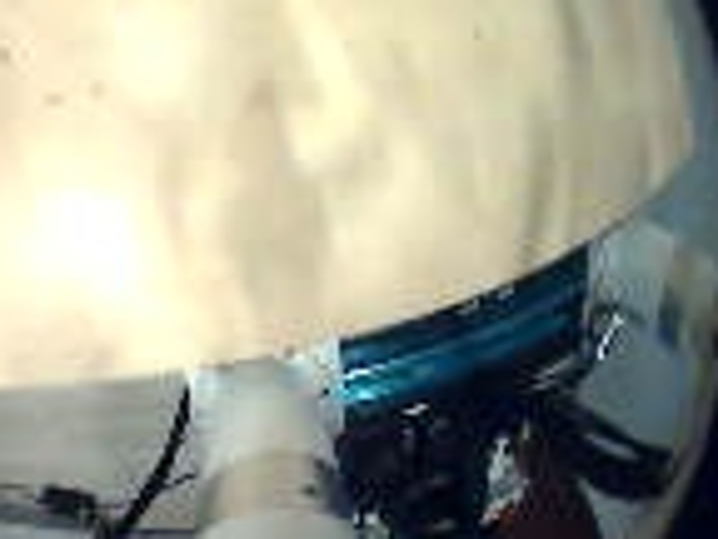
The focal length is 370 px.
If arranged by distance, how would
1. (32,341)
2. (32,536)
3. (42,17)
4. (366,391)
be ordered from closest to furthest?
(42,17), (32,341), (366,391), (32,536)

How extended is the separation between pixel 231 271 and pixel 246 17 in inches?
6.76

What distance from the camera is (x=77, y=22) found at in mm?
169

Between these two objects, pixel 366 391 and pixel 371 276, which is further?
pixel 366 391

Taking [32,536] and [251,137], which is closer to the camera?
[251,137]

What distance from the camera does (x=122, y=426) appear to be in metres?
1.06

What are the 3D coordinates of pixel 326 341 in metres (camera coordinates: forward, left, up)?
(0.321, 0.023, -0.055)

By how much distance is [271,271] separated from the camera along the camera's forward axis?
0.27 m

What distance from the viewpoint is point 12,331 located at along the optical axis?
214 millimetres

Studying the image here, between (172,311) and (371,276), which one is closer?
(172,311)

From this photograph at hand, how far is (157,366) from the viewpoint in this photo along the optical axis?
0.27 meters

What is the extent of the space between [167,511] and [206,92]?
154.8 centimetres

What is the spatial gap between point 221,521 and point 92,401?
3.711 feet

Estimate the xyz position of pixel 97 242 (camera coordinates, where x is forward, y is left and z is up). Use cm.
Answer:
(21.9, 17.2, 1.7)

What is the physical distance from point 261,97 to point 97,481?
4.978ft

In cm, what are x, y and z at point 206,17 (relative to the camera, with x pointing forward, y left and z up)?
(20.6, 7.4, 16.1)

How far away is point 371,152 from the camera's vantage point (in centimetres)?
27.4

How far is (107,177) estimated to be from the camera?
209mm

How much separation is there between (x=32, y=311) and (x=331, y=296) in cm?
23.3

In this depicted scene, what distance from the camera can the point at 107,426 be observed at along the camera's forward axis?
3.425ft

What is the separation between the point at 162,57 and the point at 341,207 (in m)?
0.16

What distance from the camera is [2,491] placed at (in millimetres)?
999

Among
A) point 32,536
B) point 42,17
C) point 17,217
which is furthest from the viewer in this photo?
point 32,536
